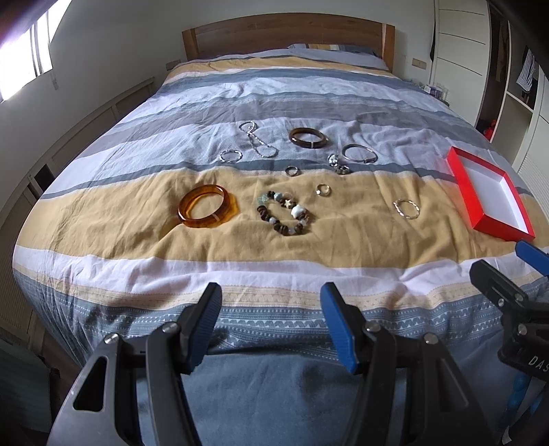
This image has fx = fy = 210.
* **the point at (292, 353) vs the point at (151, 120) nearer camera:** the point at (292, 353)
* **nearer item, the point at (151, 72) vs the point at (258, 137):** the point at (258, 137)
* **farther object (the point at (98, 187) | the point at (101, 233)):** the point at (98, 187)
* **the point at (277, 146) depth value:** 37 cm
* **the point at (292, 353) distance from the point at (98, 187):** 49 cm
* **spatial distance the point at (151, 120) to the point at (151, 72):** 168 cm
